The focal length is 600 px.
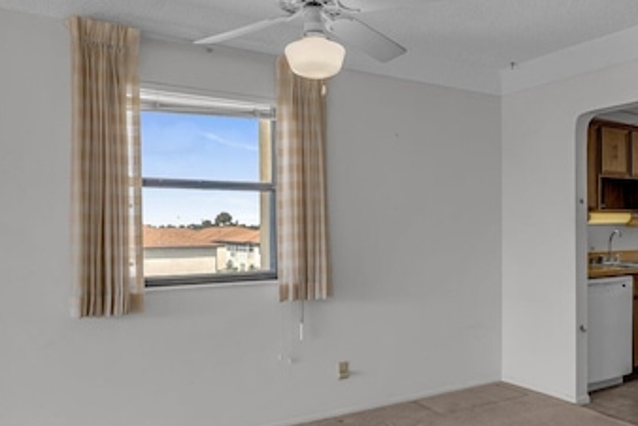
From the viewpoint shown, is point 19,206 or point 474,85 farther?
point 474,85

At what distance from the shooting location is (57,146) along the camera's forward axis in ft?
11.2

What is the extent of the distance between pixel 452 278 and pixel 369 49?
2175 mm

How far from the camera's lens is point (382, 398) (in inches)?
166

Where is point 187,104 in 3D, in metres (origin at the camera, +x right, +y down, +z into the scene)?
(-0.76, -0.65, 3.84)

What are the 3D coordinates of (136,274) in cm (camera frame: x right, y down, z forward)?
(-97, 34, 351)

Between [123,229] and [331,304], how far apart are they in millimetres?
1373

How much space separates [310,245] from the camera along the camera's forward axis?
390 cm

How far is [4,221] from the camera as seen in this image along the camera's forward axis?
331cm

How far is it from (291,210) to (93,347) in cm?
132

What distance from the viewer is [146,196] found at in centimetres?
370

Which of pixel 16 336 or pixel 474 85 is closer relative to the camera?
pixel 16 336

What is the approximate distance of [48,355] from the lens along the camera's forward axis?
337 centimetres

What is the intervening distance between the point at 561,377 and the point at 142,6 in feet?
11.9

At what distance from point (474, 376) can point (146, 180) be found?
9.17 feet

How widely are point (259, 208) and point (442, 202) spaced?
139 cm

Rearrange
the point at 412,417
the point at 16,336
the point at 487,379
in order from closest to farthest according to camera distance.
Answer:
the point at 16,336 < the point at 412,417 < the point at 487,379

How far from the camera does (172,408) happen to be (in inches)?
143

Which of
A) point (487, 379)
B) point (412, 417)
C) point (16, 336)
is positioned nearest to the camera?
point (16, 336)

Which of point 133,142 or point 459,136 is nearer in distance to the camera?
point 133,142

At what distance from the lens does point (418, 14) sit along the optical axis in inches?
141

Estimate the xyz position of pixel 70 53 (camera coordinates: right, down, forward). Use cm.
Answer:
(-125, -82, 344)

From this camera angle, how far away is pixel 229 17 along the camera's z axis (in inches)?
147
